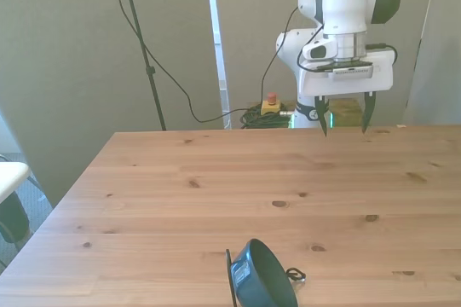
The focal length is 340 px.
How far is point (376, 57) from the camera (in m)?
0.678
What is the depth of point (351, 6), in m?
0.617
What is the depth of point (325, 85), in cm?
70.4
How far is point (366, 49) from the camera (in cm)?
68.5
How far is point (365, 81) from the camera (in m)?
0.698
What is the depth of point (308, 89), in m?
0.708
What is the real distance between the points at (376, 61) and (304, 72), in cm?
14.5
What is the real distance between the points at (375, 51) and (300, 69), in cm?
15.7
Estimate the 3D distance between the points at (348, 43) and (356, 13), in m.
0.054
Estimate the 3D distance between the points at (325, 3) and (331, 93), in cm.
17.5
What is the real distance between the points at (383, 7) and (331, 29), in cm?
13.9
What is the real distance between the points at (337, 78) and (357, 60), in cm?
5.2
